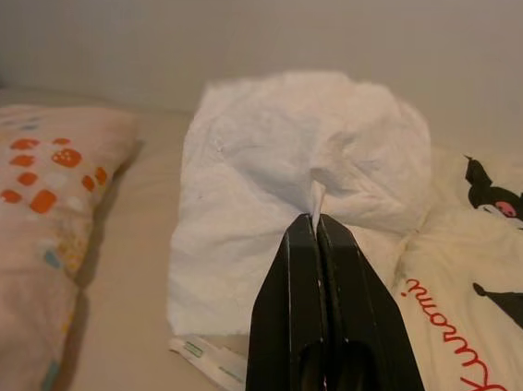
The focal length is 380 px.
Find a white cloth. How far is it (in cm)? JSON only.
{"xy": [287, 145], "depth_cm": 13.1}
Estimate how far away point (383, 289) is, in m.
0.078
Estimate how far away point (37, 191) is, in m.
0.486
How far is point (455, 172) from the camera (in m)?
0.777
